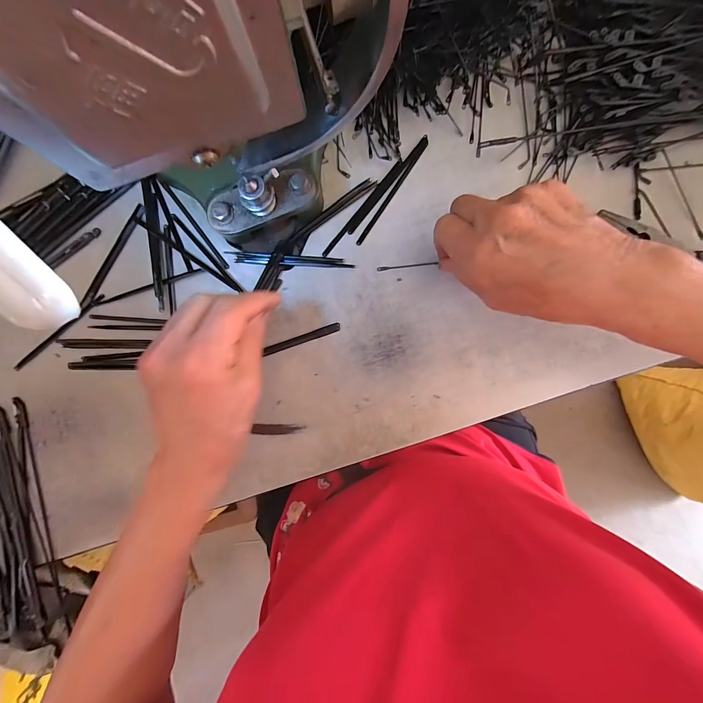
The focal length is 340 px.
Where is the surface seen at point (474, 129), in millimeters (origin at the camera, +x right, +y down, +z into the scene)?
(100, -181, 276)

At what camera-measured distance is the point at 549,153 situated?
0.27 metres

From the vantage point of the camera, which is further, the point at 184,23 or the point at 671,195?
the point at 671,195

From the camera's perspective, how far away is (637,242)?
0.19 m

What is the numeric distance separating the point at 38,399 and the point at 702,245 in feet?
1.85

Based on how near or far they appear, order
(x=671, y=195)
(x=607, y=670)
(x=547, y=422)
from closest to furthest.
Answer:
1. (x=607, y=670)
2. (x=671, y=195)
3. (x=547, y=422)

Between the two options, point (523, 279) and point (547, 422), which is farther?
point (547, 422)

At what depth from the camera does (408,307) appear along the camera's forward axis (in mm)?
281

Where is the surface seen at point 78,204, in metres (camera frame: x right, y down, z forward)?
(-0.221, -0.119, 0.274)

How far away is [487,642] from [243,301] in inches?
8.83

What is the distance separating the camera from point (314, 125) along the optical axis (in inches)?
7.05

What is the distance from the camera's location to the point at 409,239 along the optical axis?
28.0 centimetres

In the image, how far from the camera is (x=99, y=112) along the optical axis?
0.320 ft

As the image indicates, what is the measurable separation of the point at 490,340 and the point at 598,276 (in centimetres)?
10.0

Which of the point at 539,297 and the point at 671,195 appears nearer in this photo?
the point at 539,297

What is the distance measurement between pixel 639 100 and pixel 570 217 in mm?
153

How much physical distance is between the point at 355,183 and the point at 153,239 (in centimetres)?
17.2

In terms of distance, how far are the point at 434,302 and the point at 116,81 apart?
23.2 centimetres

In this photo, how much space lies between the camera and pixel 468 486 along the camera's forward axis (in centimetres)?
26.5

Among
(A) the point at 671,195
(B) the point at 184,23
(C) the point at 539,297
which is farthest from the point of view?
(A) the point at 671,195

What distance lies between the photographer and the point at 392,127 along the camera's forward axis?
277mm

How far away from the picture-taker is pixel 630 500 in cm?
102.4

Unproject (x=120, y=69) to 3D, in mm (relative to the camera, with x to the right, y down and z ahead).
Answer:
(-60, -74, 88)
